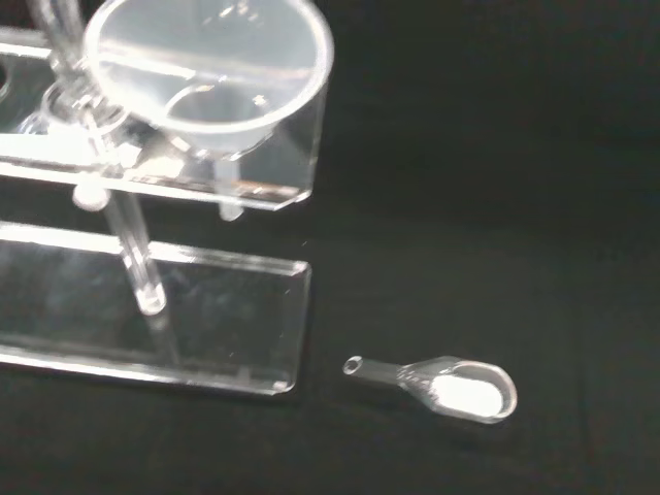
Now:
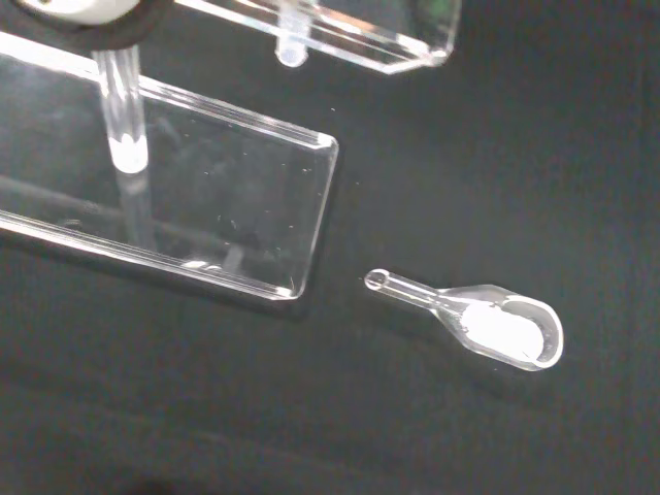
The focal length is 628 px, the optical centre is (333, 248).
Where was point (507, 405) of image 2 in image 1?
[478, 455]
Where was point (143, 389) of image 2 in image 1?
[177, 477]
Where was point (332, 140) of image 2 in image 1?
[306, 265]
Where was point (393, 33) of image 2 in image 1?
[280, 186]
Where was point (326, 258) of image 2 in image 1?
[311, 355]
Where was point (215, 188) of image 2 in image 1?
[219, 315]
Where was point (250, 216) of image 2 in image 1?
[248, 331]
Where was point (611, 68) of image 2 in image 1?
[523, 176]
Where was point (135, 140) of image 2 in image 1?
[155, 287]
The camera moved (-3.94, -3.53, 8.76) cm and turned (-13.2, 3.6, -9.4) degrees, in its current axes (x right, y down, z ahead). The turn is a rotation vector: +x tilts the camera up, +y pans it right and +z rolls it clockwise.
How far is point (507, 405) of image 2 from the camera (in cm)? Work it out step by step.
Same point in image 1: (478, 455)
Lens distortion: small
Corrected for the turn = (478, 455) rotated by (13.2, -3.6, 9.4) degrees = (409, 319)
Parallax in x = 409 - 507 = -98 px
Pixels from centre = 409 - 333 = 76 px
Depth = (focal length * move right - pixels from centre * move ahead) / parallax = (628 * (-3.94) - 76 * 8.76) / (-98) = (-2474.32 - 665.76) / (-98) = -3140.08 / (-98) = 32.0 cm
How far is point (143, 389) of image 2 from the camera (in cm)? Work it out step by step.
Same point in image 1: (177, 477)
Lens distortion: small
Corrected for the turn = (177, 477) rotated by (13.2, -3.6, 9.4) degrees = (121, 296)
Parallax in y = 296 - 389 = -93 px
Pixels from centre = 296 - 248 = 48 px
Depth = (focal length * move down - pixels from centre * move ahead) / parallax = (628 * (-3.53) - 48 * 8.76) / (-93) = (-2216.84 - 420.48) / (-93) = -2637.32 / (-93) = 28.4 cm
